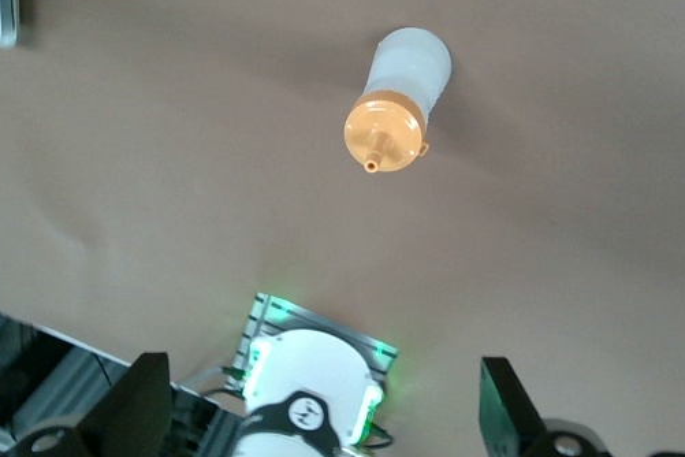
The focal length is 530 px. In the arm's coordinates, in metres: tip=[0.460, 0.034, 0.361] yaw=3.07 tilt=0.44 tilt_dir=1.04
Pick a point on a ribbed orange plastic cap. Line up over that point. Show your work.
Ribbed orange plastic cap: at (383, 134)
Spot straight below the gripper: (410, 110)
Offset right in the image ≈ -0.016 m
Offset up in the image ≈ -0.013 m
Image right, in the arm's axes = (cos(yaw), sin(yaw)) = (cos(3.07), sin(3.07)) = (-0.997, 0.072)
Image up, in the arm's axes = (-sin(yaw), cos(yaw)) = (-0.072, -0.997)
Move = offset right × image right + offset up × image up = -0.016 × (-0.997, 0.072) + (-0.013) × (-0.072, -0.997) = (0.017, 0.012) m
Goal = tip + move = (0.460, 0.034) + (0.017, 0.012) = (0.477, 0.046) m
Distance to move = √(0.017² + 0.012²) = 0.021 m
Lined up before moving (within 0.02 m)? 0.021 ≥ 0.02, so no
